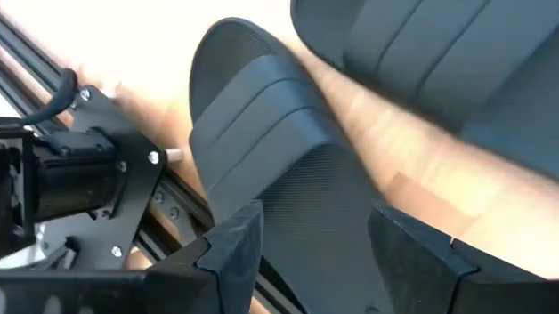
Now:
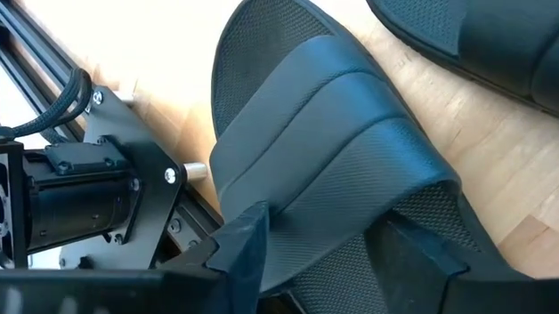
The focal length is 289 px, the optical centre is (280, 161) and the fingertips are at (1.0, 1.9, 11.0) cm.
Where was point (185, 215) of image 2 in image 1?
[166, 189]
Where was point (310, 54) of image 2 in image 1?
[258, 68]
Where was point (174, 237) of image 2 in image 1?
[156, 209]
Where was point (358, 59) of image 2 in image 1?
[287, 71]
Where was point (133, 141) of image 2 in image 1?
[120, 131]
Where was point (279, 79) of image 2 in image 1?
[238, 84]
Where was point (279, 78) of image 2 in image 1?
[239, 84]
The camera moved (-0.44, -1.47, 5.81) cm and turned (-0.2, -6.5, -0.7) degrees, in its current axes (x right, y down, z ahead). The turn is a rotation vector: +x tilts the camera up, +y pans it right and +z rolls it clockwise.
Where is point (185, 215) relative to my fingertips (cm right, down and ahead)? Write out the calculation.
Same point in image 1: (166, 189)
Lens distortion: small
Corrected for the turn = (166, 189) rotated by (0.2, 6.5, 0.7) degrees = (202, 186)
Shift in y = 186 - 215 = -29 px
Pixels from centre = 186 - 161 = 25 px
Depth = (focal length * move down - pixels from centre * move ahead) / shift = (289 * (-1.47) - 25 * 5.81) / (-29) = (-424.83 - 145.25) / (-29) = -570.08 / (-29) = 19.7 cm
Right of the camera = (x - centre x) * depth / focal length = (185 - 280) * 19.7 / 289 = -6.5 cm
Down from the camera = (y - centre y) * depth / focal length = (215 - 161) * 19.7 / 289 = 3.7 cm
Offset = (right, down, depth) - fingertips = (-6.5, 3.7, 19.7) - (1.0, 1.9, 11.0) = (-7.5, 1.8, 8.7) cm
Between the fingers? no
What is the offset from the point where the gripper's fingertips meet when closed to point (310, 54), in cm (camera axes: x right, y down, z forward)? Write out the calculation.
Same point in image 1: (258, 68)
Lens distortion: small
Corrected for the turn = (258, 68) rotated by (0.2, 6.5, 0.7) degrees = (292, 67)
Shift in x = 292 - 310 = -18 px
Pixels from centre = 292 - 280 = 12 px
Depth = (focal length * move right - pixels from centre * move ahead) / shift = (289 * (-0.44) - 12 * 5.81) / (-18) = (-127.16 - 69.72) / (-18) = -196.88 / (-18) = 10.9 cm
Right of the camera = (x - centre x) * depth / focal length = (310 - 280) * 10.9 / 289 = 1.1 cm
Down from the camera = (y - centre y) * depth / focal length = (54 - 161) * 10.9 / 289 = -4.0 cm
Offset = (right, down, depth) - fingertips = (1.1, -4.0, 10.9) - (1.0, 1.9, 11.0) = (0.1, -5.9, -0.1) cm
Between the fingers? no
